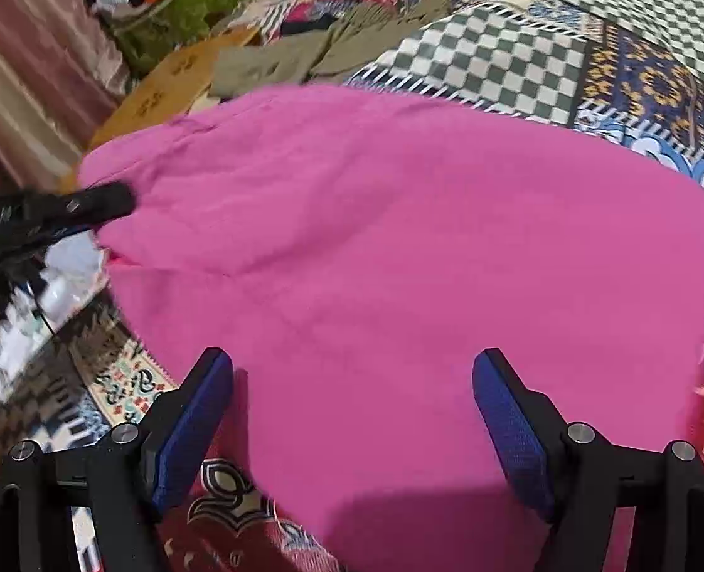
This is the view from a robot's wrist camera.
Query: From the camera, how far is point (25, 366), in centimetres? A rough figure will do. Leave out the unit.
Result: 19
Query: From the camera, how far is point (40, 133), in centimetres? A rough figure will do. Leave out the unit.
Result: 112
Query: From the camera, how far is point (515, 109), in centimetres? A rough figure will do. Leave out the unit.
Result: 26
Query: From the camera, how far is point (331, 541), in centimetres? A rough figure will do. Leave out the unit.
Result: 9
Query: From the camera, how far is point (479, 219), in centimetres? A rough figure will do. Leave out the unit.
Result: 15
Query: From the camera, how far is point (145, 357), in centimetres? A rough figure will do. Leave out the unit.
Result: 16
